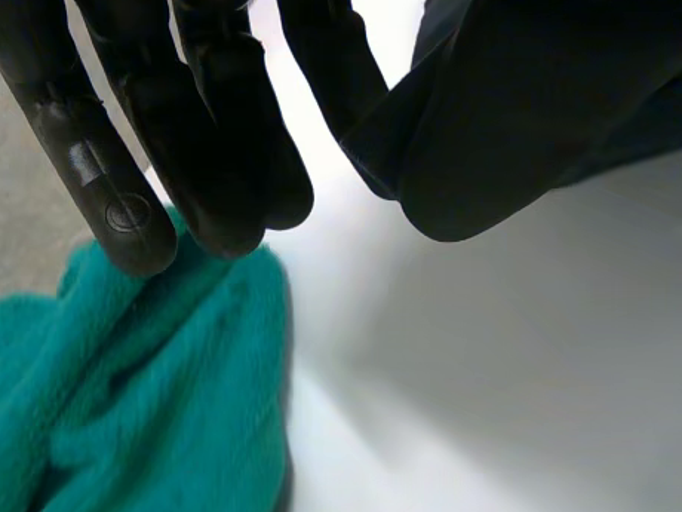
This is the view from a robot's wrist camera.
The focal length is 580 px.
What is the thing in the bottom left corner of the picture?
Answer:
It is a crumpled teal cloth with a fuzzy texture.
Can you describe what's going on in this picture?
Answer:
Black robotic fingers reach in from the top of the view over a smooth white surface. A soft, crumpled teal cloth lies at the lower left, and a patch of mottled grey-beige shows at the left edge.
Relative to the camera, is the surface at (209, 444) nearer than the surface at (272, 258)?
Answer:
Yes.
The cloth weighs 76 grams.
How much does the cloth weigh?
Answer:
76 grams
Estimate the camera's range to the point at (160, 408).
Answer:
21.7 cm.
